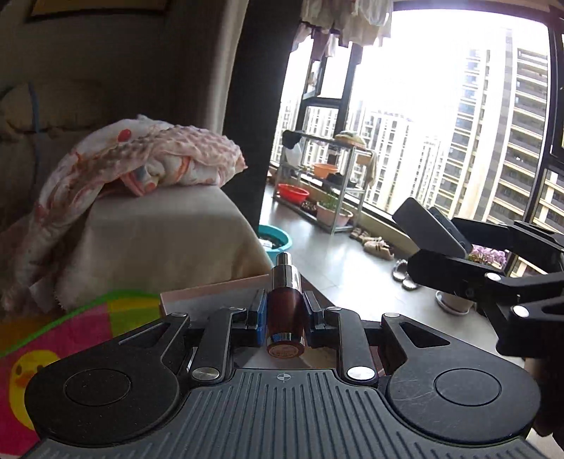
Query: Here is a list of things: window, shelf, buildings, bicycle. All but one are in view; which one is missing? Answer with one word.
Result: bicycle
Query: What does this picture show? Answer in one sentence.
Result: A black gripper holds a small dark-red item with a silver top in a bedroom, with a second black robot arm on the right and a bright balcony overlooking tall buildings behind.
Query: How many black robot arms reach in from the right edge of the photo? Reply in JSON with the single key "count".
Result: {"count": 1}
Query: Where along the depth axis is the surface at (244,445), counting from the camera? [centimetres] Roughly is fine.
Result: 4 cm
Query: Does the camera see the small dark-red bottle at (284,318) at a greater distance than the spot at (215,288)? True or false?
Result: false
